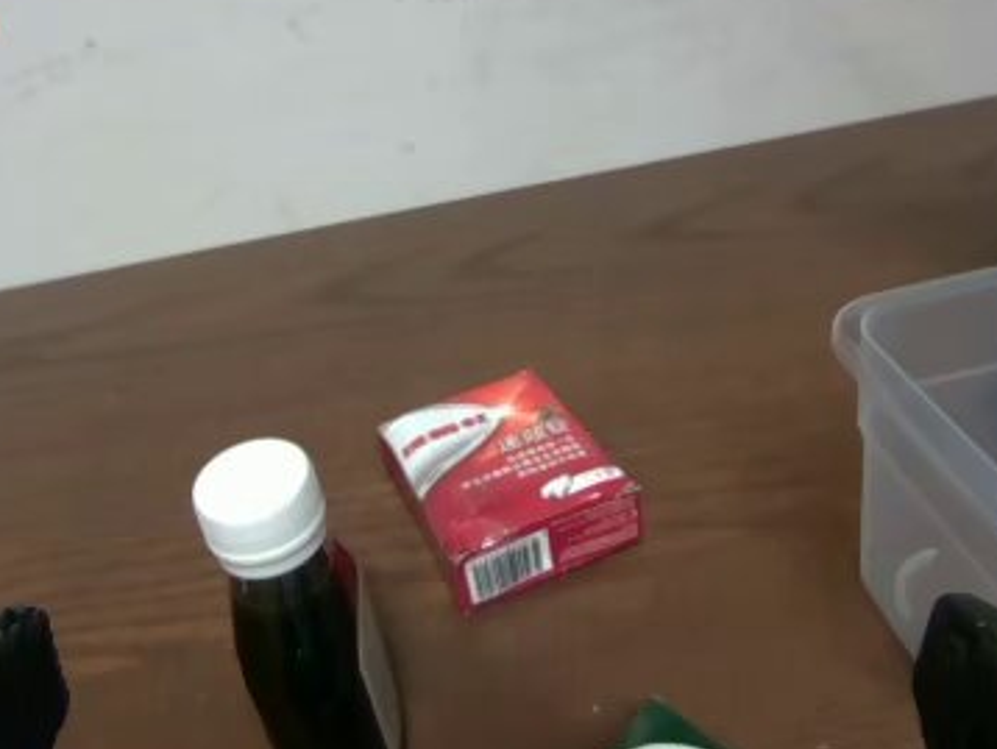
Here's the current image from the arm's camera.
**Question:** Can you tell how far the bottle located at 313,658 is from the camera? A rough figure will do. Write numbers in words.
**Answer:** twenty-three centimetres

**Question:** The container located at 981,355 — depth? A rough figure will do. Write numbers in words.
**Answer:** twenty-six centimetres

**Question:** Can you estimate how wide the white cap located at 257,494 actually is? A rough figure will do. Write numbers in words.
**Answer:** three centimetres

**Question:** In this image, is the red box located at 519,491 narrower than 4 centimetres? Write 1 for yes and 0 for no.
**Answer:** 0

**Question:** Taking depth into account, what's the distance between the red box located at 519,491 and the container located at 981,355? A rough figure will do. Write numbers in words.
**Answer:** fifteen centimetres

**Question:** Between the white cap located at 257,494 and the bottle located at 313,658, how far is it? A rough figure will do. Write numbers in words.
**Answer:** five centimetres

